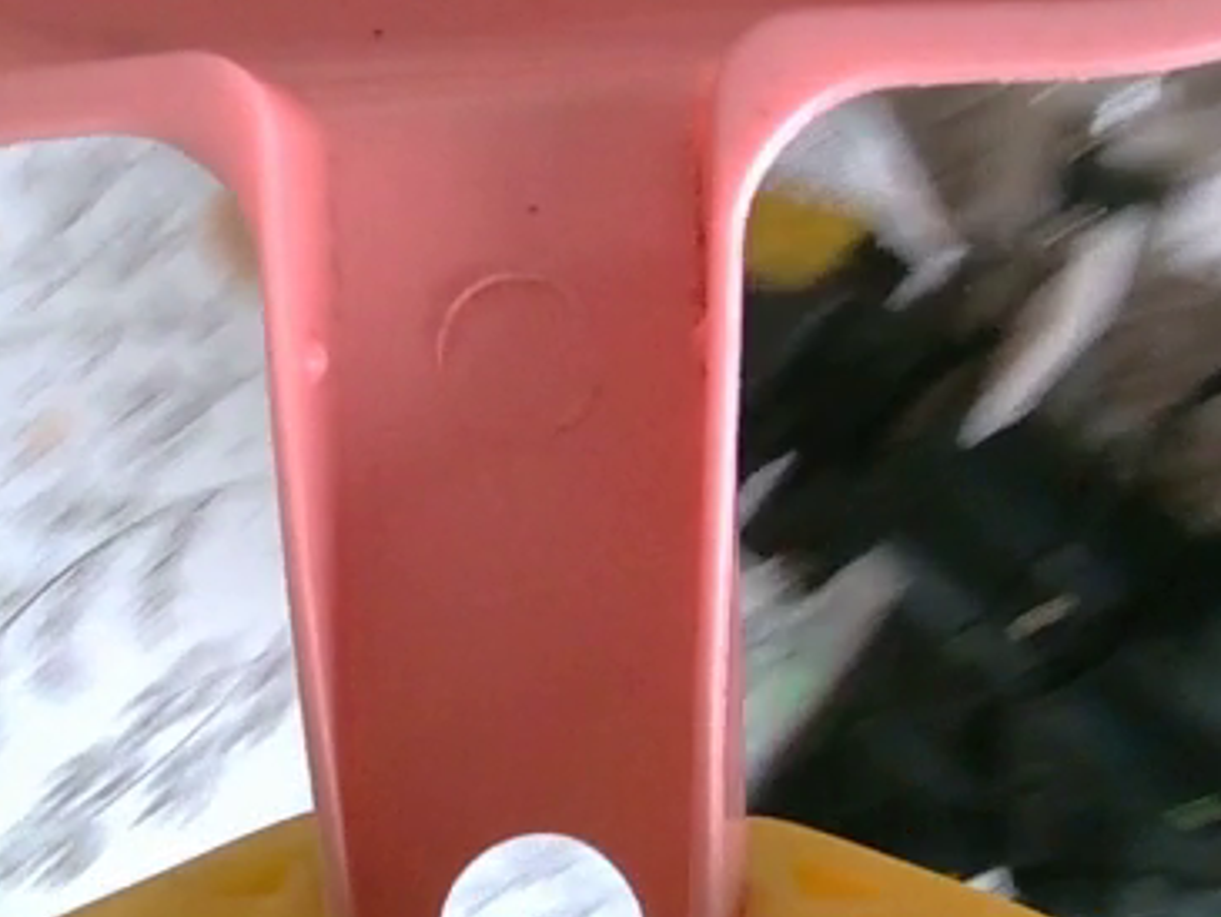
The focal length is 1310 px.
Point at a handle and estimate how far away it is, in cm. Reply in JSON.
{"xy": [500, 339], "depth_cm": 6.9}
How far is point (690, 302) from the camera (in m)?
0.069
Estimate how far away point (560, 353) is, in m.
0.069
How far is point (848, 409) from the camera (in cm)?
27.9
